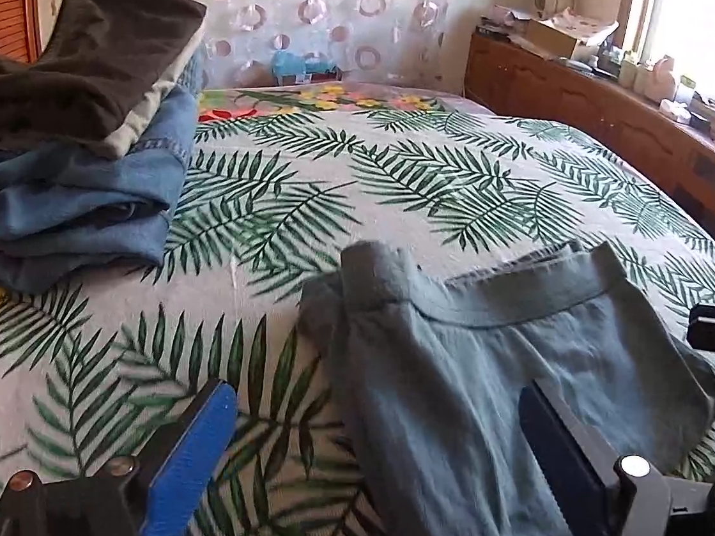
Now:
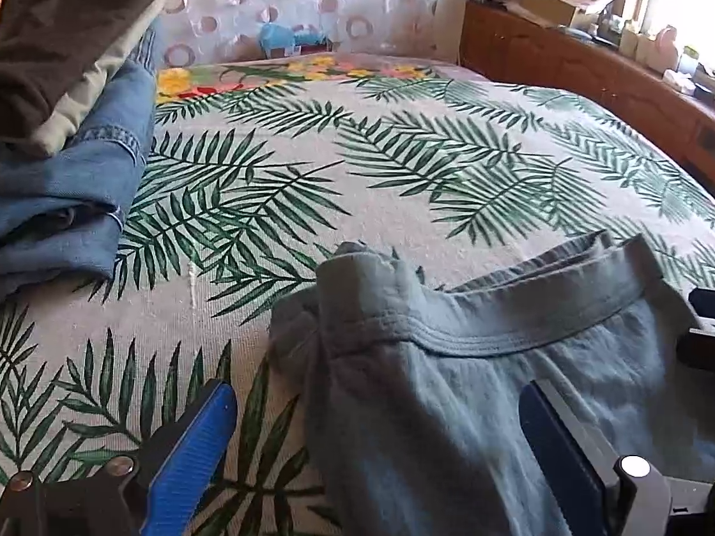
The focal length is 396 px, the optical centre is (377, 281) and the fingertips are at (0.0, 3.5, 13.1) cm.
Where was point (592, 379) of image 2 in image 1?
[556, 349]
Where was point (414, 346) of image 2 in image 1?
[412, 307]
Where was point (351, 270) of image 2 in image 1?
[367, 251]
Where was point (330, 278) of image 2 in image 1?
[350, 258]
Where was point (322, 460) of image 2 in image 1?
[340, 402]
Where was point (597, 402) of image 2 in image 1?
[559, 366]
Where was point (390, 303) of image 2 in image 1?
[395, 274]
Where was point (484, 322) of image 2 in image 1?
[467, 302]
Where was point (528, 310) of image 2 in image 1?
[504, 296]
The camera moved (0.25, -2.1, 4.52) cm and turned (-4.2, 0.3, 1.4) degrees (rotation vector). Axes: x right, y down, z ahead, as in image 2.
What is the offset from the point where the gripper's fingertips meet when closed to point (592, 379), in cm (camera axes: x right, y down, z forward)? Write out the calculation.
Same point in image 1: (556, 349)
Lens distortion: too large to triangulate
Estimated depth ≈ 14.1 cm
Right of the camera ≈ 8.8 cm
Down from the camera ≈ 4.0 cm
From the fingertips = (right, down, depth) − fingertips = (8.8, 4.0, 14.1) − (0.0, 3.5, 13.1) = (8.8, 0.5, 1.0) cm
Would the fingertips close on that exact spot? no
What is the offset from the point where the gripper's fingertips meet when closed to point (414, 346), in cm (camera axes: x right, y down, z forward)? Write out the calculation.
Same point in image 1: (412, 307)
Lens distortion: small
Corrected for the turn = (412, 307) rotated by (4.2, -0.3, -1.4) degrees = (410, 277)
Disparity in y = 277 − 346 = -69 px
Pixels from centre = 277 − 281 = -4 px
Depth = (focal length × move down − pixels from centre × move ahead) ÷ disparity = (396 × (-2.1) − (-4) × 4.52) ÷ (-69) = (-831.6 − (-18.08)) ÷ (-69) = -813.52 ÷ (-69) = 11.8 cm
Right of the camera = (x − centre x) × depth ÷ focal length = (414 − 377) × 11.8 ÷ 396 = 1.1 cm
Down from the camera = (y − centre y) × depth ÷ focal length = (346 − 281) × 11.8 ÷ 396 = 1.9 cm
From the fingertips = (right, down, depth) − fingertips = (1.1, 1.9, 11.8) − (0.0, 3.5, 13.1) = (1.1, -1.6, -1.3) cm
Would the fingertips close on that exact spot? no
